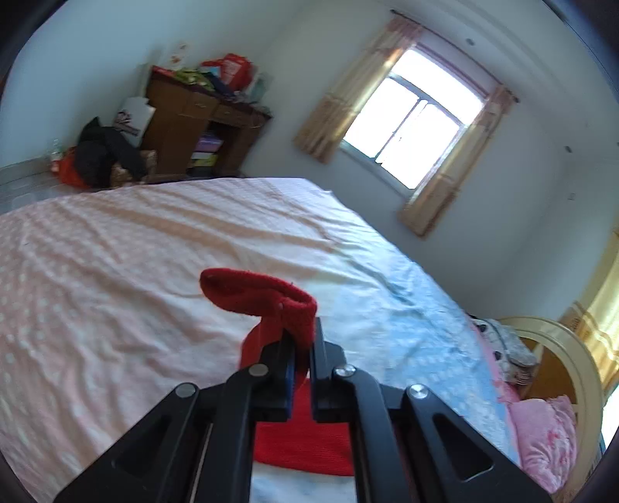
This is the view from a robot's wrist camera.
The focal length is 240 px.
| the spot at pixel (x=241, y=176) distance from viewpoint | 7.5 ft. |
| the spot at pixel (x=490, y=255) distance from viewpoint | 6.0 ft. |
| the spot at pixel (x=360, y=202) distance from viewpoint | 6.9 ft. |
